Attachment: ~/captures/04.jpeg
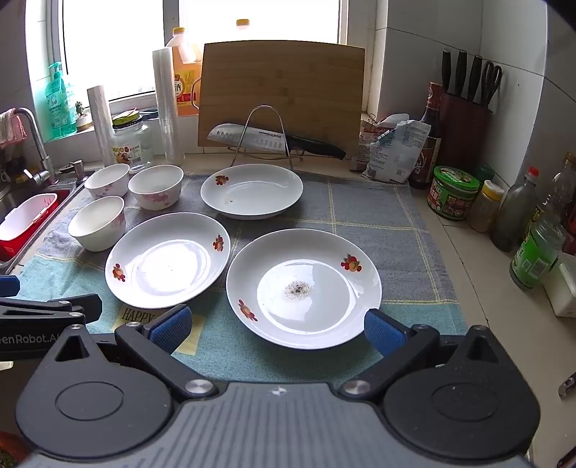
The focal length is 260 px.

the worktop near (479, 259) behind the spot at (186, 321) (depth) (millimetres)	254
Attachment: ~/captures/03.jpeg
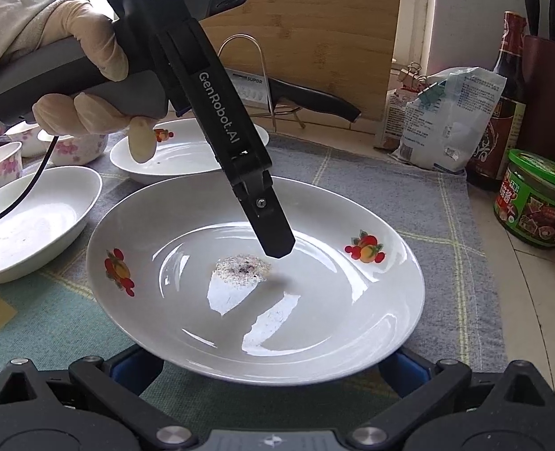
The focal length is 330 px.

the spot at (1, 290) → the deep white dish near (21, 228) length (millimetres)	87
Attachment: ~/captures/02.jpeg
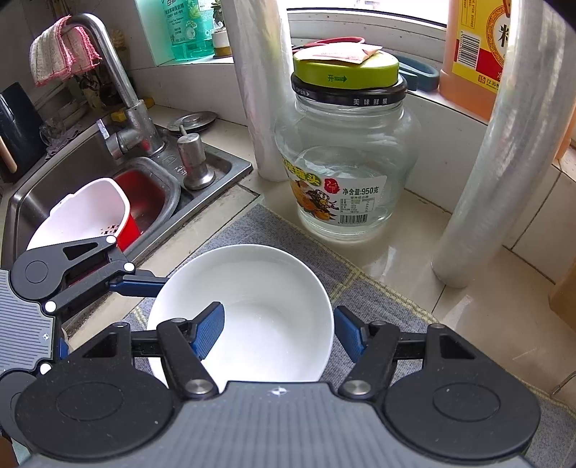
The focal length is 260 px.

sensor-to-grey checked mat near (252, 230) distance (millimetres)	255
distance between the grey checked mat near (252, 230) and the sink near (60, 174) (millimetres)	695
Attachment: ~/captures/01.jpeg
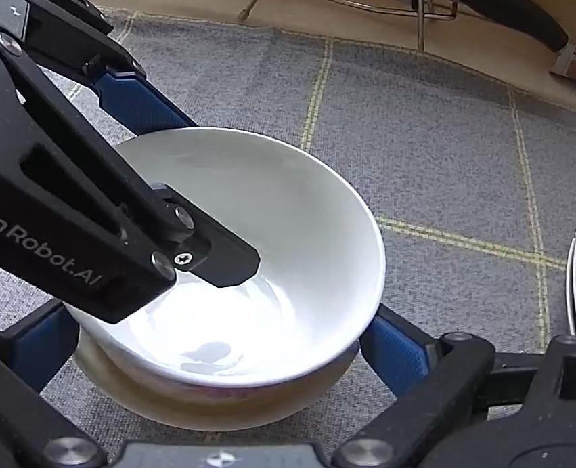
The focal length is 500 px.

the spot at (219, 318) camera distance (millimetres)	163
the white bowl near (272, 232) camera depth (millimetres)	176
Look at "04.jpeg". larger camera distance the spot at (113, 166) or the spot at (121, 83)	spot at (121, 83)
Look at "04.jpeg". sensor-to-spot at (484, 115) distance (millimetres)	397
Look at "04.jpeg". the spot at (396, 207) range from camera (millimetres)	482
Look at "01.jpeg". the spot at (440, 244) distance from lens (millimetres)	266
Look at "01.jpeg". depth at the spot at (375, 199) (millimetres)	279
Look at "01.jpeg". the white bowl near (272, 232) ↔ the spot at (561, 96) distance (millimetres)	339
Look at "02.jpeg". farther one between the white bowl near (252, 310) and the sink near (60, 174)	sink
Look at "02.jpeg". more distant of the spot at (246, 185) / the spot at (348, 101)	spot at (246, 185)
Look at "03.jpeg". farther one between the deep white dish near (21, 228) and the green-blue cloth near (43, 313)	deep white dish
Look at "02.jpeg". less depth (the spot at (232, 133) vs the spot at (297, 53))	spot at (297, 53)
